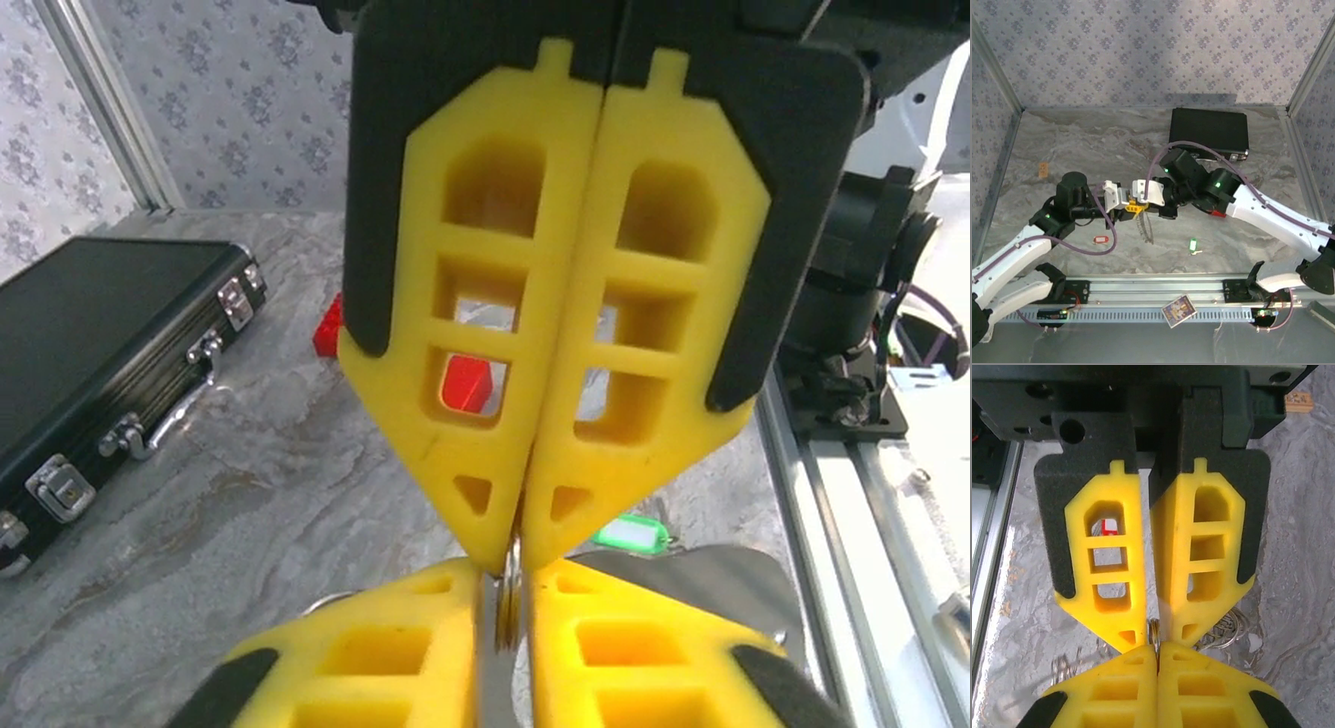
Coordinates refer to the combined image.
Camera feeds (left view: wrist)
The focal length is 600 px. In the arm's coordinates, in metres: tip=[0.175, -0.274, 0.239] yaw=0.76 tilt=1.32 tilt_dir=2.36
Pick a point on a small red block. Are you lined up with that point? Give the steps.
Small red block: at (326, 323)
Going straight down, the gripper lands at: (501, 589)
Gap right in the image ≈ -0.167 m
Gap up in the image ≈ 0.354 m
Image right, in the arm's axes = (cos(yaw), sin(yaw)) = (cos(0.76), sin(0.76)) = (0.725, 0.689)
Image up, in the arm's axes = (-sin(yaw), cos(yaw)) = (-0.689, 0.725)
Move = gap right · image right + gap up · image up = -0.167 · (0.725, 0.689) + 0.354 · (-0.689, 0.725) = (-0.365, 0.142) m
Goal = tip + move = (0.175, -0.274) + (-0.365, 0.142) = (-0.190, -0.132) m
Distance to move = √((-0.365)² + 0.142²) = 0.392 m
Lined up (within 0.02 m)? 0.392 ≥ 0.02, so no
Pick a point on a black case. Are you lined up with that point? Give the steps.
Black case: at (106, 364)
Going straight down, the gripper lands at: (501, 589)
Gap right in the image ≈ -0.289 m
Gap up in the image ≈ 0.259 m
Image right, in the arm's axes = (cos(yaw), sin(yaw)) = (cos(0.76), sin(0.76)) = (0.725, 0.689)
Image up, in the arm's axes = (-sin(yaw), cos(yaw)) = (-0.689, 0.725)
Move = gap right · image right + gap up · image up = -0.289 · (0.725, 0.689) + 0.259 · (-0.689, 0.725) = (-0.388, -0.011) m
Goal = tip + move = (0.175, -0.274) + (-0.388, -0.011) = (-0.213, -0.285) m
Distance to move = √((-0.388)² + (-0.011)²) = 0.388 m
Lined up (within 0.02 m)? 0.388 ≥ 0.02, so no
